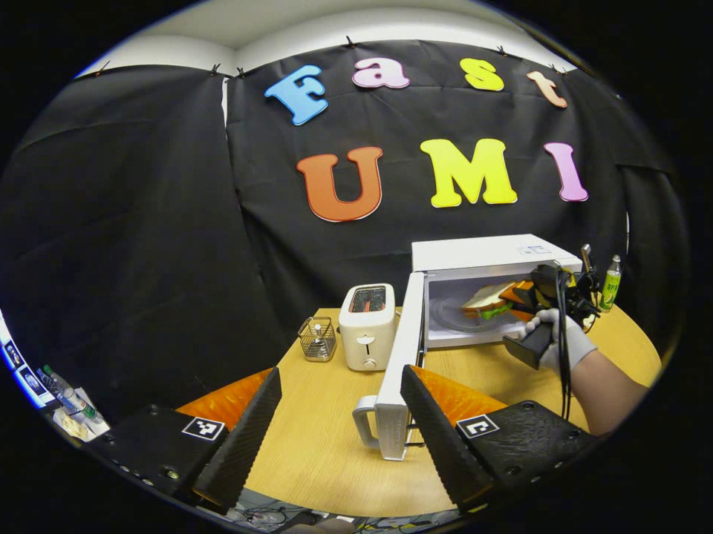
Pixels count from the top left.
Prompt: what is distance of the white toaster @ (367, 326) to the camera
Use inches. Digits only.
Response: 17.9

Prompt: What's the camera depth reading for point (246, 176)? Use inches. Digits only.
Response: 30.2

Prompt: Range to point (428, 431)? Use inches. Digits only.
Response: 3.3

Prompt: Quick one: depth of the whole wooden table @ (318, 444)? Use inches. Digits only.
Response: 12.1

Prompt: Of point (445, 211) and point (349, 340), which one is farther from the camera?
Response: point (445, 211)

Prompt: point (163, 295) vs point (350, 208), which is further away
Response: point (350, 208)

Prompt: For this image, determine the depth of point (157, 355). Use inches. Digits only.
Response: 20.2

